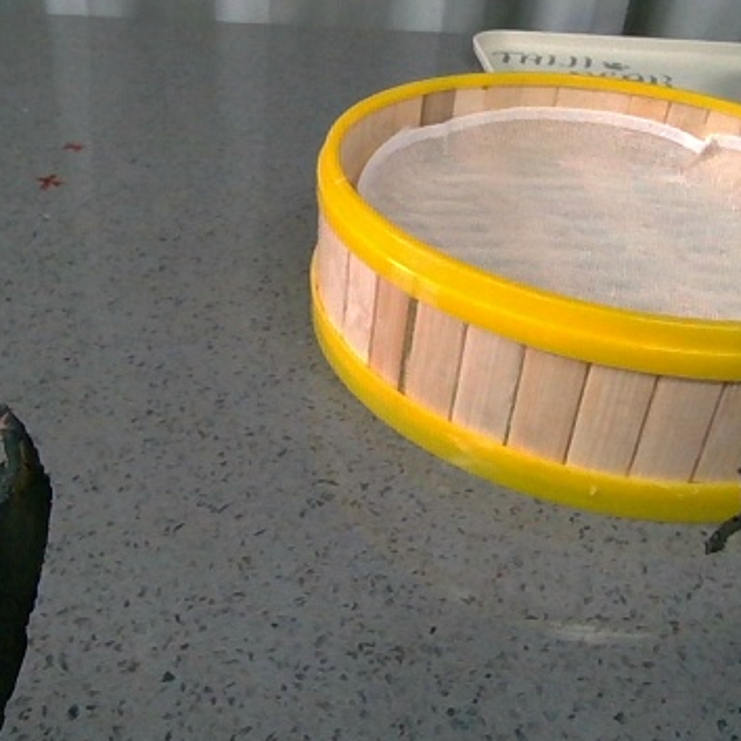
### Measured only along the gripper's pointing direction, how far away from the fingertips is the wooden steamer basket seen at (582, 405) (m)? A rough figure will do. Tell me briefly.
The wooden steamer basket: 0.10 metres.

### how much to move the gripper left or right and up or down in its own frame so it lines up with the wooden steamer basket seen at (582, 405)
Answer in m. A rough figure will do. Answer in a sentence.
The gripper should go 0.06 metres right and 0.07 metres down.

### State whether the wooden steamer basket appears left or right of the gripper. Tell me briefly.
Going by the photo, right.

